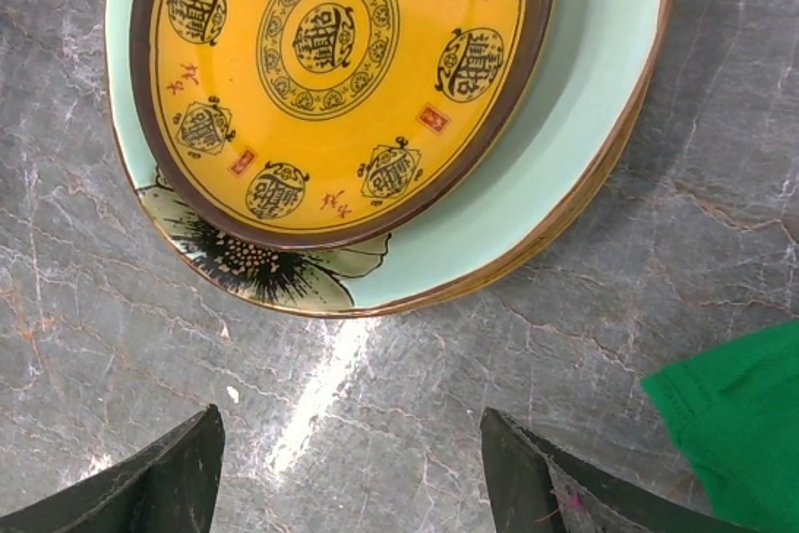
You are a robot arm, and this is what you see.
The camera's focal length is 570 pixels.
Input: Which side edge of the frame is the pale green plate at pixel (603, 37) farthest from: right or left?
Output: left
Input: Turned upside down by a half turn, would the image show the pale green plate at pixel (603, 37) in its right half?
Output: no
